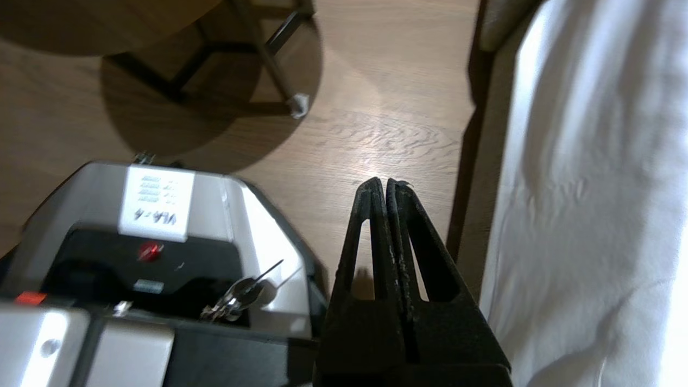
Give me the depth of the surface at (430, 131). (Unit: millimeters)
~780 millimeters
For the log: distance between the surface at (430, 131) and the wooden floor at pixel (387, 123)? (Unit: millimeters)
~98 millimeters
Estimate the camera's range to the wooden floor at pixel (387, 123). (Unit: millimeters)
~790 millimeters
